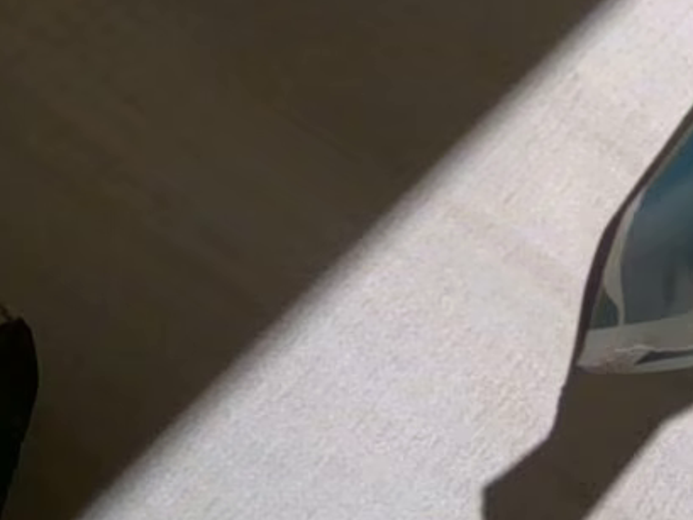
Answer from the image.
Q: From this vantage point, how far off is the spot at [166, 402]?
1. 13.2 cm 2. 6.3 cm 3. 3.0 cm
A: 1.
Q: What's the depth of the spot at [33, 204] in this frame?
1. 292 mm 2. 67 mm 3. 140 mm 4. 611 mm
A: 3.
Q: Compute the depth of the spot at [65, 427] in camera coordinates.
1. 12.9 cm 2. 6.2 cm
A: 1.
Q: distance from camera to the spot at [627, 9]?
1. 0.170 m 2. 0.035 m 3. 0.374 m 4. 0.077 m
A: 1.
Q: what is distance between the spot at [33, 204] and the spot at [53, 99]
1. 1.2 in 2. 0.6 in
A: 2.
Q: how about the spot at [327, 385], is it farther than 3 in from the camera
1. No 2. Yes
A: 2.
